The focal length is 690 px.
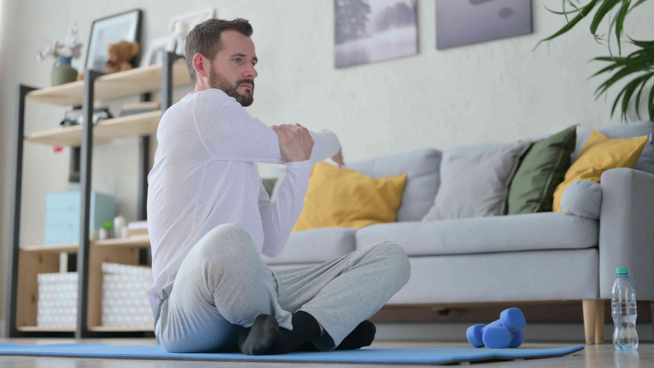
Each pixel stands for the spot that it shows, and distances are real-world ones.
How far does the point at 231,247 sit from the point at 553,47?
2.55 metres

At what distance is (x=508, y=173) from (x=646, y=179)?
26.3 inches

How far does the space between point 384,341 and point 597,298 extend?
3.09 ft

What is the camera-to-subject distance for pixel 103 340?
3.49 meters

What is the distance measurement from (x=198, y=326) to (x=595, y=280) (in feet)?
4.68

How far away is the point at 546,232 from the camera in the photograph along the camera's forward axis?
7.74ft

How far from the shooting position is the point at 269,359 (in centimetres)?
133

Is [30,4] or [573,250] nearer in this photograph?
[573,250]

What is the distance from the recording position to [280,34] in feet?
14.0

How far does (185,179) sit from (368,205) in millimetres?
1790

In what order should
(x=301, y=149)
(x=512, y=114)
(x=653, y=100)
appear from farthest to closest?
(x=512, y=114) → (x=653, y=100) → (x=301, y=149)

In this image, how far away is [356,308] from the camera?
1.47 metres

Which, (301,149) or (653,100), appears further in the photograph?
(653,100)

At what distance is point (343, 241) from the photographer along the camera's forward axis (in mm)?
2801

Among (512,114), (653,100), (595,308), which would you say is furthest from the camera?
(512,114)

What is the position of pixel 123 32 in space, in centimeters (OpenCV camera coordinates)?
(-143, -107, 484)

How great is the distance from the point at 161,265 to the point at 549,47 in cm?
250

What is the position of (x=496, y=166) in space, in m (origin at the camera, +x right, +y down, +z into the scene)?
(0.72, -0.07, 2.91)

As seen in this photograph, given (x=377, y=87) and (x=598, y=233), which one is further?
(x=377, y=87)

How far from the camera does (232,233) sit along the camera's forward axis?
132 cm

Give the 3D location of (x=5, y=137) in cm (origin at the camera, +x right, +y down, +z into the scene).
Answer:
(-242, -35, 519)

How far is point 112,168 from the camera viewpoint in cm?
479

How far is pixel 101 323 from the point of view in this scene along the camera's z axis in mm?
4141
